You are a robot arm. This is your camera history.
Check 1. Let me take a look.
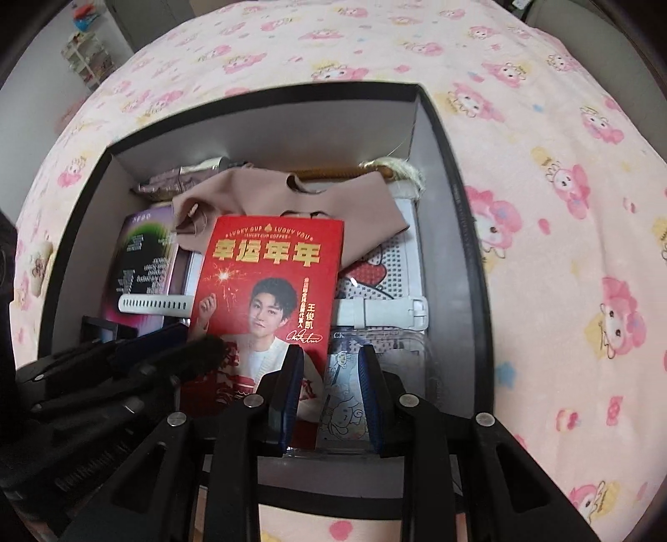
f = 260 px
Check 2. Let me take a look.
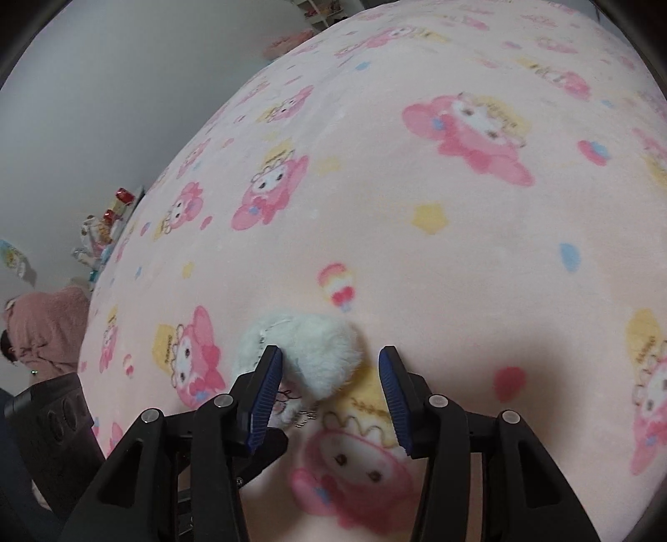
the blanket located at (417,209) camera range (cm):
12.9
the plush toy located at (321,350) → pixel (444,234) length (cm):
8.4
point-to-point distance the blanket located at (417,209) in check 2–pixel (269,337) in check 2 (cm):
10.4
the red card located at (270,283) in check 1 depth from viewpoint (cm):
14.9
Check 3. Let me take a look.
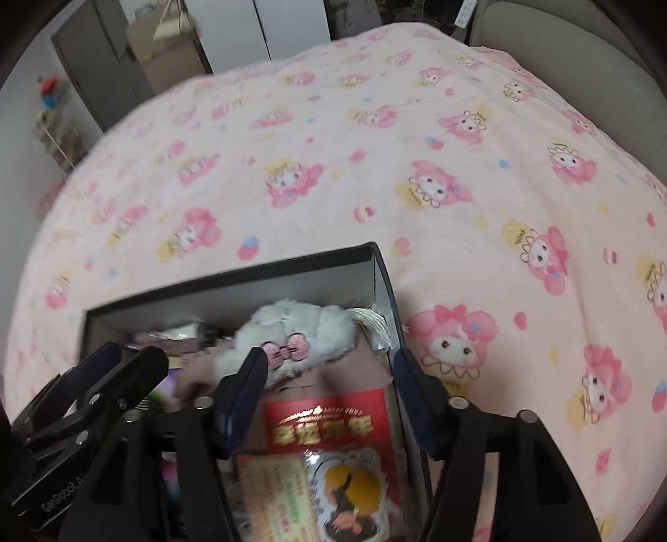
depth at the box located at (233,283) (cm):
17.6
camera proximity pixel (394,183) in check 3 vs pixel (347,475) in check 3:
pixel (347,475) in check 3
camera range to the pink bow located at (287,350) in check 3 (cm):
17.1
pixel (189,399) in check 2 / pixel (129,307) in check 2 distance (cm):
18.1
